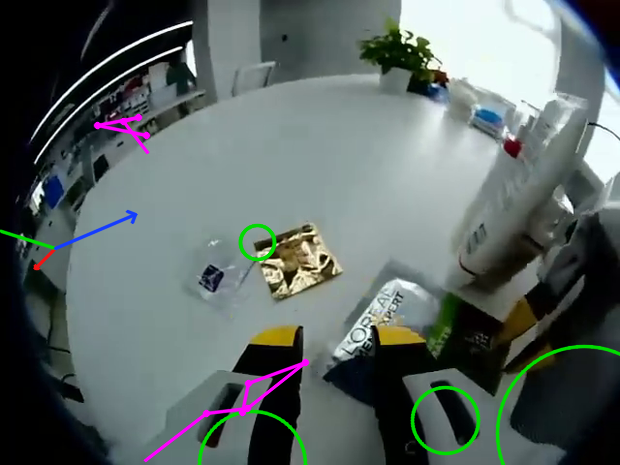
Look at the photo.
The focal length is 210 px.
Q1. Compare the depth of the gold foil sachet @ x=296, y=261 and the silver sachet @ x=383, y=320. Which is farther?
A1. The gold foil sachet.

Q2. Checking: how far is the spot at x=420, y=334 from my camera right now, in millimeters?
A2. Around 136 millimetres.

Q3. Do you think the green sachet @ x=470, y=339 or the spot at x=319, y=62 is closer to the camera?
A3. The green sachet @ x=470, y=339.

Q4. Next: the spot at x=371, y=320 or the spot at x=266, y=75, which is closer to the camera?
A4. The spot at x=371, y=320.

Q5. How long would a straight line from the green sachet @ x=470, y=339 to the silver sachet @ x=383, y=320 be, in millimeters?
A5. Around 82 millimetres.

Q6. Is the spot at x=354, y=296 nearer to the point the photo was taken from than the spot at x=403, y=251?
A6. Yep.

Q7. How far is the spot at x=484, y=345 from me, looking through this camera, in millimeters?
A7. Around 121 millimetres.

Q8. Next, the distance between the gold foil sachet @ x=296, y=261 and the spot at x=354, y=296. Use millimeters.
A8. Around 60 millimetres.

